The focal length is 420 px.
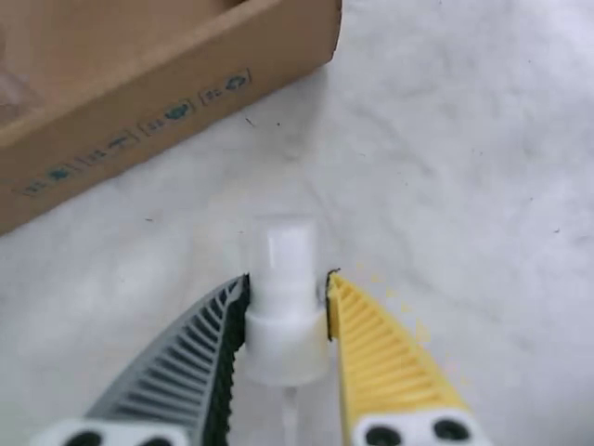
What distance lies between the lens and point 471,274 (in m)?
0.168

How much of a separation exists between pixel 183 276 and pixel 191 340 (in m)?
0.076

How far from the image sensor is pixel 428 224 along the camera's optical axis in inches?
6.76

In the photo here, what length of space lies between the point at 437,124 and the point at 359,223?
5.4cm

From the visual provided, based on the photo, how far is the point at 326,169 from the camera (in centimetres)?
18.0

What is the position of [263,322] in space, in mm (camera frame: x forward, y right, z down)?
(117, -10, 27)

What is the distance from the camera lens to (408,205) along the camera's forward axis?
17.4cm

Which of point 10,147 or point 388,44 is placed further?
point 388,44

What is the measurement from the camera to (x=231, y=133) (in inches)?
7.30

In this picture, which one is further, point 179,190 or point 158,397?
point 179,190

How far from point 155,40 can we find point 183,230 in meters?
0.089

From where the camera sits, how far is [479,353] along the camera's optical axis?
16.3 cm

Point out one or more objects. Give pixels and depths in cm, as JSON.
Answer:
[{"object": "cardboard box", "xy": [139, 84], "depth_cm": 13.4}]

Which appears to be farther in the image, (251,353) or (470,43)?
(470,43)

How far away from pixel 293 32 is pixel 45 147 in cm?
9.3

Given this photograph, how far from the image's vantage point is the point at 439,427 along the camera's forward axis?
0.250ft

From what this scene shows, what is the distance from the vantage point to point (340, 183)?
17.8 cm

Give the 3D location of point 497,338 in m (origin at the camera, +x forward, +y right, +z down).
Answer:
(0.163, 0.078, 0.044)
